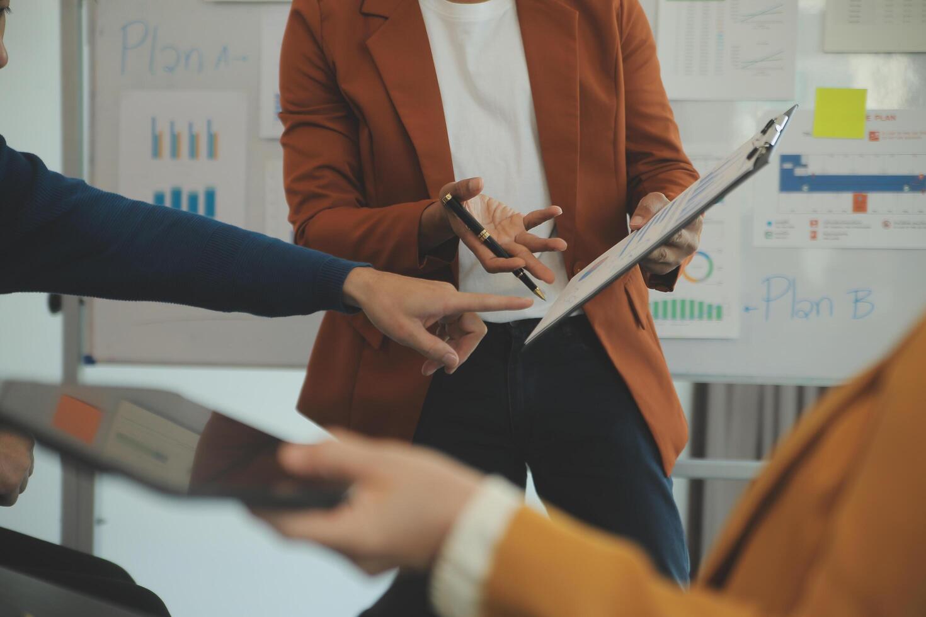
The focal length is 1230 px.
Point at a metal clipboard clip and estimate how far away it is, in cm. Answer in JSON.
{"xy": [770, 135], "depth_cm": 94.2}
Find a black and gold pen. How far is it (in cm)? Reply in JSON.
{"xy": [488, 240], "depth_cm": 113.9}
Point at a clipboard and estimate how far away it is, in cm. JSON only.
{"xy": [666, 223], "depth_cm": 97.4}
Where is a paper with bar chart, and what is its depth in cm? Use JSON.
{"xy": [707, 277], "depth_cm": 185.1}
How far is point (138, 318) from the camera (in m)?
1.95
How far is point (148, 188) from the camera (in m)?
1.92
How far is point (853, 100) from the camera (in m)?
1.82
